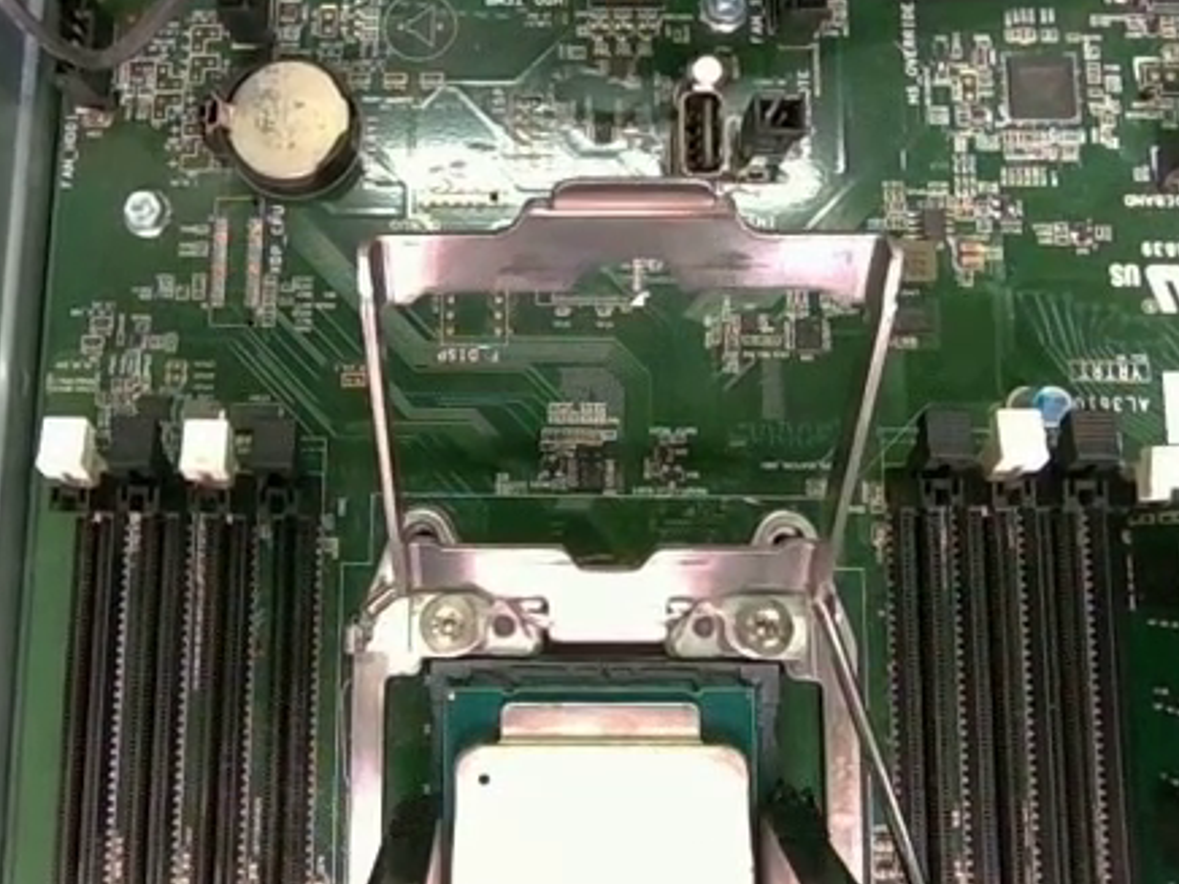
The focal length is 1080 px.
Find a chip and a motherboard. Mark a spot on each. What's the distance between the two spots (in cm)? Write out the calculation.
Chip: pixel (1039, 79), depth ~ 17.4 cm
Motherboard: pixel (1104, 501), depth ~ 15.3 cm
Gap across the image ~ 6.7 cm
Depth gap = 17.4 - 15.3 = 2.1 cm
Straight-line distance = sqrt(gap across the image**2 + depth gap**2) = sqrt(6.7**2 + 2.1**2) = 7.0 cm
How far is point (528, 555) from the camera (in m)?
0.16
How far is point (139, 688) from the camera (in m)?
0.16
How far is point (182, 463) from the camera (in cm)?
15.0
